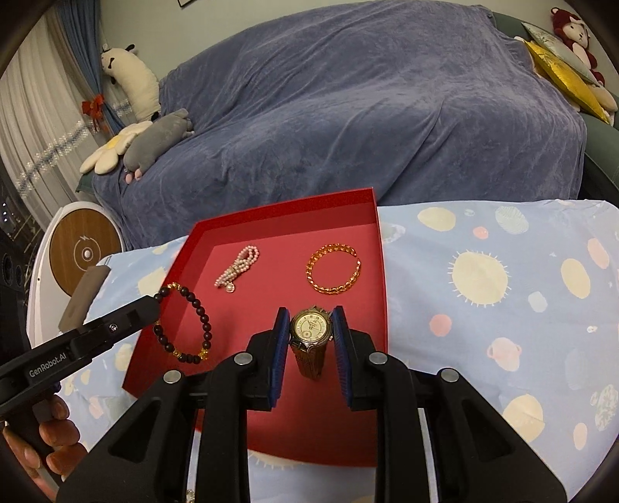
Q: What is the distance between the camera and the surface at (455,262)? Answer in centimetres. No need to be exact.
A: I'd say 21cm.
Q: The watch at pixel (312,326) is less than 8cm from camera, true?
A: No
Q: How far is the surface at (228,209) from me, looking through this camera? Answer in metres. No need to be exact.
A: 0.82m or so.
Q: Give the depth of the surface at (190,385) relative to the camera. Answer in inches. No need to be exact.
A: It's roughly 3in from the lens.
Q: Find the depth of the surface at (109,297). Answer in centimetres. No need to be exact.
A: Estimated at 34cm.
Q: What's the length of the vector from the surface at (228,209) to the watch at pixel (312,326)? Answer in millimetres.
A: Just about 784mm.
